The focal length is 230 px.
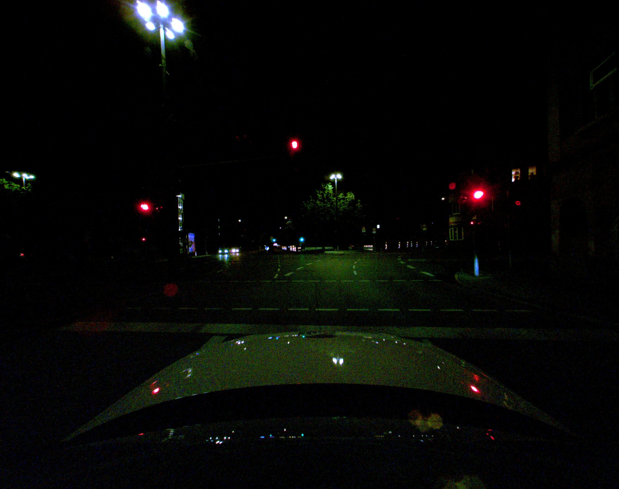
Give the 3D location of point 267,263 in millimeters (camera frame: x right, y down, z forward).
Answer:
(-4050, 1707, 20132)

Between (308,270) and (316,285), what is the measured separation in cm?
500

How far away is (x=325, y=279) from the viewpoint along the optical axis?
1001cm

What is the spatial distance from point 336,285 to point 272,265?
9636 millimetres

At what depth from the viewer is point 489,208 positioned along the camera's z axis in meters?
8.99

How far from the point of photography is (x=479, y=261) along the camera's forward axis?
50.5 feet

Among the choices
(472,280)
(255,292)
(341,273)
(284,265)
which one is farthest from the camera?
(284,265)

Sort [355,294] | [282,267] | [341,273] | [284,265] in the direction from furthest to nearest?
[284,265], [282,267], [341,273], [355,294]

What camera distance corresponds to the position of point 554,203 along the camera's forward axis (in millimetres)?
8248

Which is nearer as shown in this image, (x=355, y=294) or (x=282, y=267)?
(x=355, y=294)

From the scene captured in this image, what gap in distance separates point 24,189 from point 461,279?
1903 inches

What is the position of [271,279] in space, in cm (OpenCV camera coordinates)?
(-191, 160, 1041)

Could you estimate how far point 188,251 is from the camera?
37383mm

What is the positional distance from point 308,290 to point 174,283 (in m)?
5.98

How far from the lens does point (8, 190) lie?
94.7 feet

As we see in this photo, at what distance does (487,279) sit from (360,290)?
5.15 metres

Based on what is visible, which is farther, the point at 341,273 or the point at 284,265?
the point at 284,265

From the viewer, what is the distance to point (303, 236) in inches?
2234

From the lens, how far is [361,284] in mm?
8664

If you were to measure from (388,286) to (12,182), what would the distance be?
45495 mm

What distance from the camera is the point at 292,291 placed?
748cm

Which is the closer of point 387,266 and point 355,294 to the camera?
point 355,294

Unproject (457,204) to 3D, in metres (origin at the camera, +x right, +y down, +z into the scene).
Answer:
(17.63, -4.67, 28.46)
